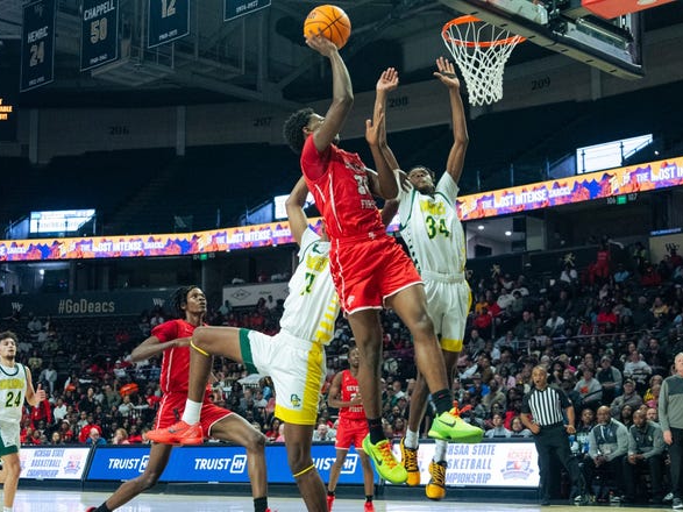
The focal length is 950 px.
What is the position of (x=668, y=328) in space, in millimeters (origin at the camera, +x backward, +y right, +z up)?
(-21575, 7458, -1659)

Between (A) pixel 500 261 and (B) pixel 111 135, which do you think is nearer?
(A) pixel 500 261

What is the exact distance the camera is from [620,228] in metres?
32.0

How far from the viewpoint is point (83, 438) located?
23732 millimetres

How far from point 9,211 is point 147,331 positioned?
10.1 metres

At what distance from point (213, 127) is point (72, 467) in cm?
2390

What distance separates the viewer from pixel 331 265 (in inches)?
282

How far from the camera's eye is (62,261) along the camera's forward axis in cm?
3895

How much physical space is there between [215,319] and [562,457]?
839 inches

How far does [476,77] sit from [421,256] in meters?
5.40

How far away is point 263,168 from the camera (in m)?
39.3

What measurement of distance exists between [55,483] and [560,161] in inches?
654

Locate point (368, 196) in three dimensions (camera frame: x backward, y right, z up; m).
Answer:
(-7.18, 0.20, 0.45)

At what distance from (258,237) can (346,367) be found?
31.9 feet

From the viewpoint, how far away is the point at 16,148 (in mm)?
43351

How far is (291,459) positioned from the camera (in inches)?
283

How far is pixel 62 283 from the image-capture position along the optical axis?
41333 mm

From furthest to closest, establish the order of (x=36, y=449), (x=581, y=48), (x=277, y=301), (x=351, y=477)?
(x=277, y=301)
(x=36, y=449)
(x=351, y=477)
(x=581, y=48)

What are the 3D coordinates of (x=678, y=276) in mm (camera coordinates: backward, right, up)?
(-23990, 8558, -516)

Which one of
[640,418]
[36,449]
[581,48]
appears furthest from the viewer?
[36,449]

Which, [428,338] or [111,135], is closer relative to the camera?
[428,338]

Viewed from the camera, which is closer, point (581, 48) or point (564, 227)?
point (581, 48)

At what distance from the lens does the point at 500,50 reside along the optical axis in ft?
41.4
